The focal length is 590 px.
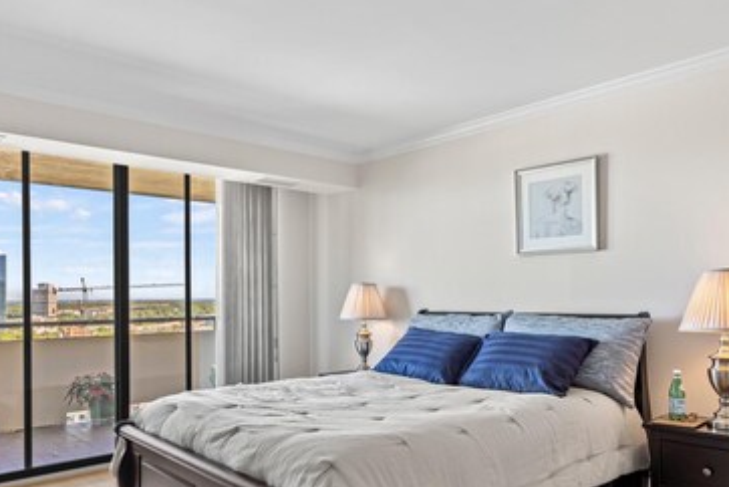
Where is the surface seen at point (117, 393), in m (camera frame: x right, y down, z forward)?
(-1.83, 1.12, 4.30)

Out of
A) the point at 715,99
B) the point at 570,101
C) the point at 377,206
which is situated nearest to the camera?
the point at 715,99

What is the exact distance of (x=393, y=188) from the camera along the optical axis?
490 centimetres

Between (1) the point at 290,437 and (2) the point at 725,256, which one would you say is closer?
(1) the point at 290,437

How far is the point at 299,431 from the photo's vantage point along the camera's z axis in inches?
83.5

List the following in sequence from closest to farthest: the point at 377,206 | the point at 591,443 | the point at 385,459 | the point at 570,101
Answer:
the point at 385,459 < the point at 591,443 < the point at 570,101 < the point at 377,206

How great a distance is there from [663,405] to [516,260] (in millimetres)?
1257

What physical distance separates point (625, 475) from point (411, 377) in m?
1.29

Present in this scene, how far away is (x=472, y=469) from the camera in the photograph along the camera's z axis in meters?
2.09

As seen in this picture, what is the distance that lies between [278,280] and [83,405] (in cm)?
185

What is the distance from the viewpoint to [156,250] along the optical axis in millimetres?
4619

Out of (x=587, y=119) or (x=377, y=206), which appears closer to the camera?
(x=587, y=119)

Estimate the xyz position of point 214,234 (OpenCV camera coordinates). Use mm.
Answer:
(-1237, -58, 4932)

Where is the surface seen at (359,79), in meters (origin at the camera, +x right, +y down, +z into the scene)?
(-0.03, -0.91, 3.49)

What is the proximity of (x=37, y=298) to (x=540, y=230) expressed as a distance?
3.41 metres

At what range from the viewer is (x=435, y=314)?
415 cm

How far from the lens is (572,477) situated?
2.50m

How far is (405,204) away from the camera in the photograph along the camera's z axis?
4.77 metres

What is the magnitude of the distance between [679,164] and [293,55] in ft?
6.95

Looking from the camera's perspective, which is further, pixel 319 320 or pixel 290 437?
pixel 319 320

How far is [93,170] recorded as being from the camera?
438cm

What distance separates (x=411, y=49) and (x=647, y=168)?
1.47 meters

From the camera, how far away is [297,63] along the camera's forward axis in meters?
3.27
